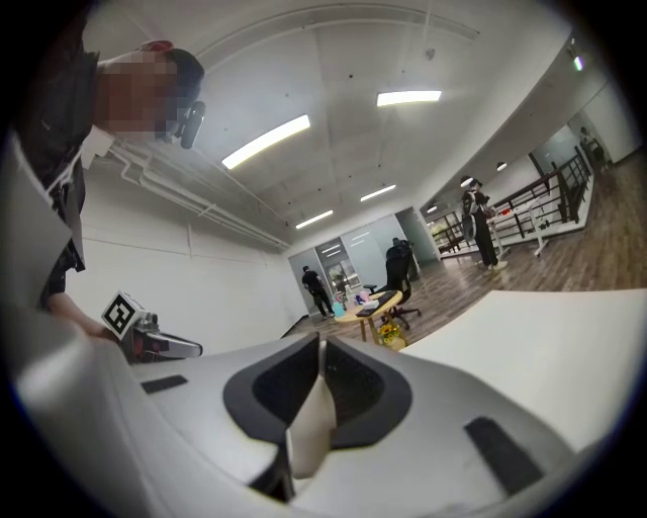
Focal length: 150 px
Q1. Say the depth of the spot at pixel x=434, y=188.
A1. 3826mm

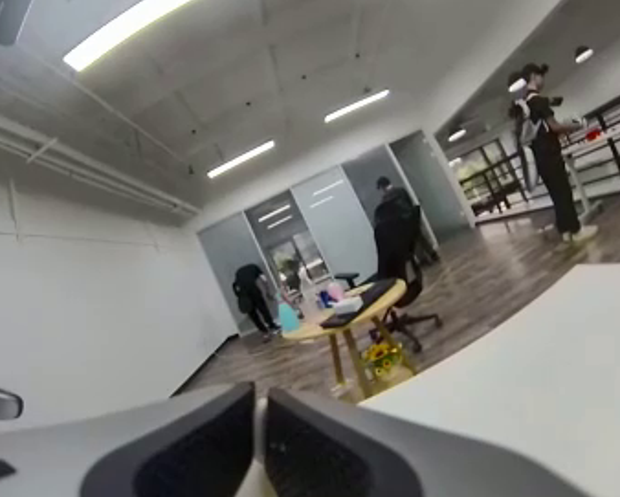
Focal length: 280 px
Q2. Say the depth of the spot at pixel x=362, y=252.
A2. 5400mm

